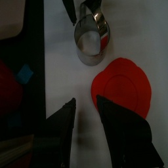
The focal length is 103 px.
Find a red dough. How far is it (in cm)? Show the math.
Position in the image: (121, 88)
Edge pixels: (93, 79), (151, 92)
Size in pixels = √((151 - 93)² + (92 - 79)²) = 59 px
Real size ≈ 9.5 cm
Distance from the camera = focal length × real size / size in pixels = 103 × 9.5 / 59 = 16.6 cm
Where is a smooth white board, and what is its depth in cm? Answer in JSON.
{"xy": [66, 79], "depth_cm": 18.4}
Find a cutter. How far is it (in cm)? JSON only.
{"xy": [92, 40], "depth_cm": 19.2}
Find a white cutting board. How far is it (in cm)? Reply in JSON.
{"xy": [66, 72], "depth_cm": 18.6}
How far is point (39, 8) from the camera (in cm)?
21.5
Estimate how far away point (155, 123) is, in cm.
16.0
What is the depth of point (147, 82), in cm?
16.8
